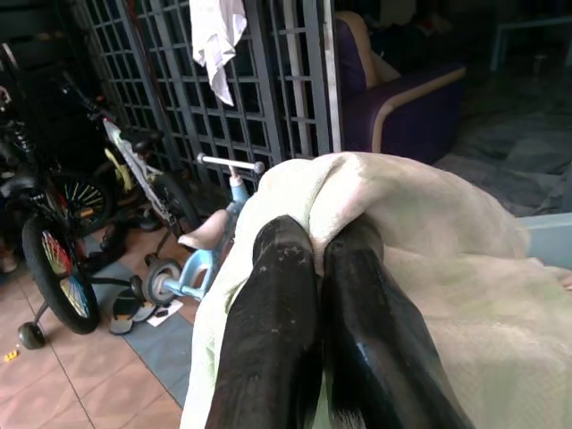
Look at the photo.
Prompt: How much extra distance from the camera does pixel <140, 340> have compared with pixel <428, 259>?
Response: About 3.5 ft.

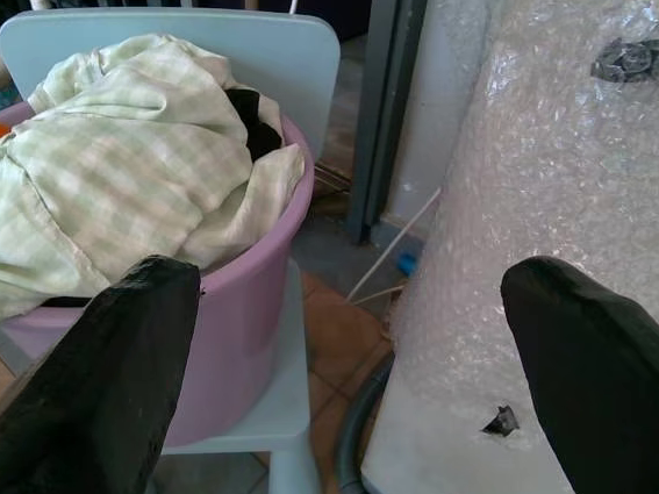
Prompt: How much extra distance from the camera does pixel <210, 87> have compared with pixel <536, 205>?
Response: About 0.4 ft.

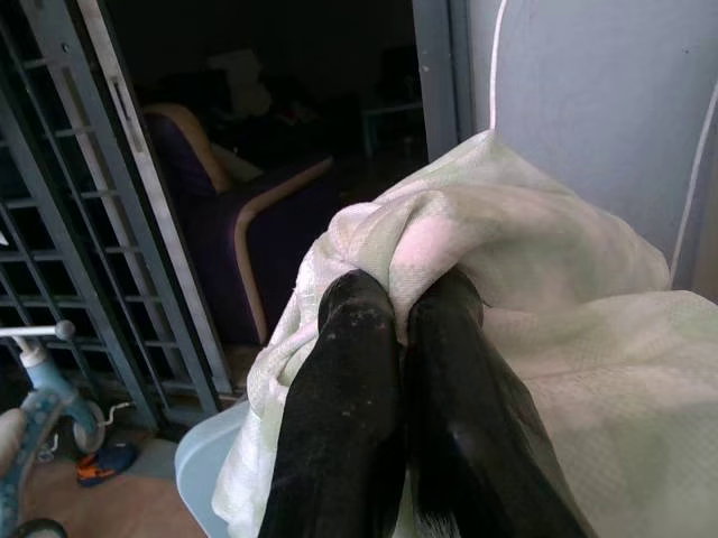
Prompt: How much extra distance from the camera does pixel <110, 413> have compared with pixel <475, 313>?
Response: About 3.7 ft.

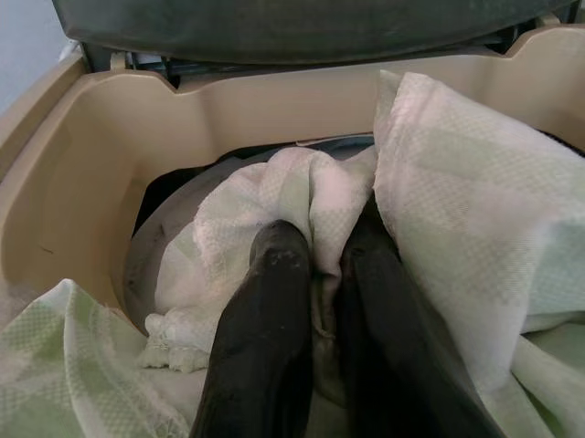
Prompt: How much extra distance from the camera does pixel <87, 138> have compared with pixel <377, 180>?
Response: About 0.6 ft.

